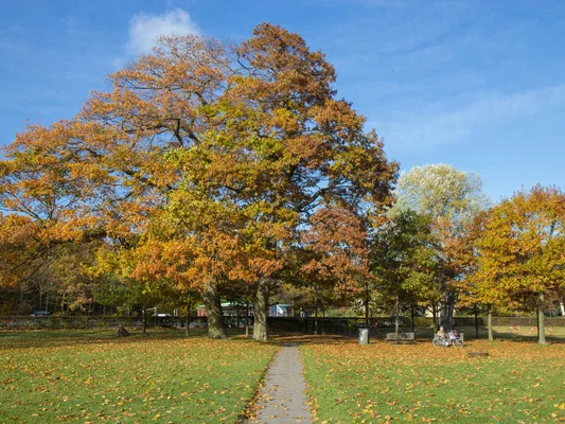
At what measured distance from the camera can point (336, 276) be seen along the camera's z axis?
25.1 metres

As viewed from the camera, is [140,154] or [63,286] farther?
[63,286]

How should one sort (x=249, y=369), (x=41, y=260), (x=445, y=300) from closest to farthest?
(x=249, y=369) < (x=41, y=260) < (x=445, y=300)

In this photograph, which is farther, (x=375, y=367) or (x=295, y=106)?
(x=295, y=106)

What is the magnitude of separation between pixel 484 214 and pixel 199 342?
777 inches

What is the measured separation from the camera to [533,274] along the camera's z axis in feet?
89.1

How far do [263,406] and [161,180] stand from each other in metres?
17.9

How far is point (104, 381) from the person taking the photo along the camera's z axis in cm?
1255

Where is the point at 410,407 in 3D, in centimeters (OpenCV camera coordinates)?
(238, 362, 946)

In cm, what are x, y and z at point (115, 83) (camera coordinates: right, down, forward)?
(-917, -705, 2780)

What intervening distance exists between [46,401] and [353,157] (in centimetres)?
1814

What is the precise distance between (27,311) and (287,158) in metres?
42.3

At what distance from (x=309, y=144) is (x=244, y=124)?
397 centimetres

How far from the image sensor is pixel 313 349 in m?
23.9

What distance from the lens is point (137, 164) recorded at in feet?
89.2

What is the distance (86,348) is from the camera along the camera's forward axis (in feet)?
75.6

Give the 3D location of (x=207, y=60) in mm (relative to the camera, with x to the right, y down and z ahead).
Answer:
(-4294, -8616, 29007)

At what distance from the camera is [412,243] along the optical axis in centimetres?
3277

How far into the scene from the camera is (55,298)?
60.9m

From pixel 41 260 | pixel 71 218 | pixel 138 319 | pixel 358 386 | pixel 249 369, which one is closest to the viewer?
pixel 358 386

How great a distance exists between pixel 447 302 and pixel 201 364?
25.3 m

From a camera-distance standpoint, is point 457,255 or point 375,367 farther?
point 457,255

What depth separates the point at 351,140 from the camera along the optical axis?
86.2 feet
